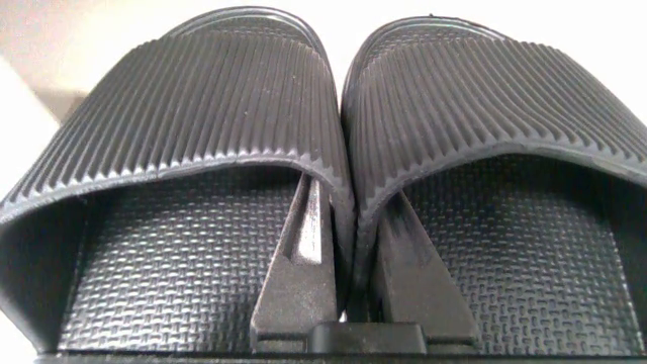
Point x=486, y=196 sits 0.12m from the camera.
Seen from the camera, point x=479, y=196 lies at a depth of 0.12m.
